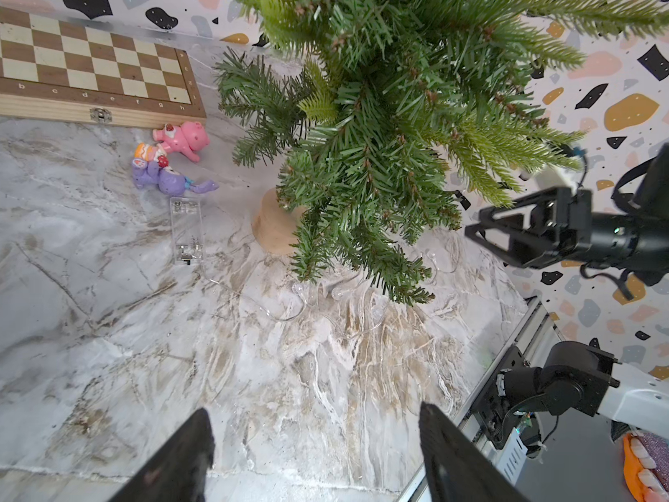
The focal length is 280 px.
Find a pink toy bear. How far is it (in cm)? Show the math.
Position in the image: (185, 138)
Endpoints: (176, 151), (186, 122)
Apparent size = √((186 - 176)² + (151 - 122)²) = 31 px
Actual size ≈ 3.8 cm
Distance = focal length × actual size / apparent size = 280 × 3.8 / 31 = 34.3 cm
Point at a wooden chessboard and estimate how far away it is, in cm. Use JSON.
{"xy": [18, 63], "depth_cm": 29.5}
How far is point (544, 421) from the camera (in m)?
0.523
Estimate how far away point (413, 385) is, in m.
0.415
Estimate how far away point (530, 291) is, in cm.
71.5
